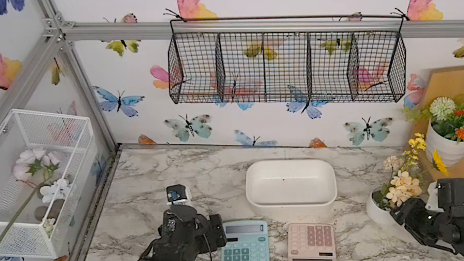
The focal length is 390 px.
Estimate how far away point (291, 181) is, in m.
1.15
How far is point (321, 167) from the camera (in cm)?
110.2
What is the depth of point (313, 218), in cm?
106.6
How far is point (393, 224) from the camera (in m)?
1.04
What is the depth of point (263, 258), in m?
0.97
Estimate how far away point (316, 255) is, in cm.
96.4
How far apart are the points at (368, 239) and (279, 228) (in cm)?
23.6
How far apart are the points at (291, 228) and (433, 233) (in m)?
0.36
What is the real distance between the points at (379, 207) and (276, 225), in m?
0.27
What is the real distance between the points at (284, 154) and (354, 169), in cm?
22.0
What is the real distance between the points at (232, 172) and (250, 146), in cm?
13.8
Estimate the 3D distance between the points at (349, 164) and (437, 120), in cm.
28.2
